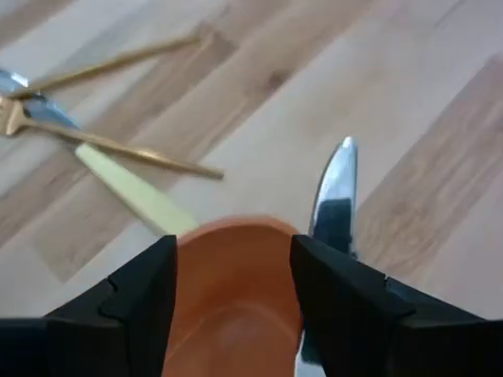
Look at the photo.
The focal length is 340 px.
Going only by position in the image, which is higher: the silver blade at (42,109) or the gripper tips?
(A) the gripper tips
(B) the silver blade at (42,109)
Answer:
B
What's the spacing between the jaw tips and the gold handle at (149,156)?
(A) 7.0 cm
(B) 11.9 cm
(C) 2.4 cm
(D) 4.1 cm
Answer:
B
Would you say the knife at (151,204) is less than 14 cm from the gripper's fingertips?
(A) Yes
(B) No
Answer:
A
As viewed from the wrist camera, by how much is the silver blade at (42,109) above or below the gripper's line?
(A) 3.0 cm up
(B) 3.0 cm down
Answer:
A
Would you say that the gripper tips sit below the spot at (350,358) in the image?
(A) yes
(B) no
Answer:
B
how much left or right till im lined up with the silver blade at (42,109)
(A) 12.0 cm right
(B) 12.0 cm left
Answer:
B
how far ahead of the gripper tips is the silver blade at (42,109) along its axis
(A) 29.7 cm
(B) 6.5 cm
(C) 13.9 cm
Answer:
C
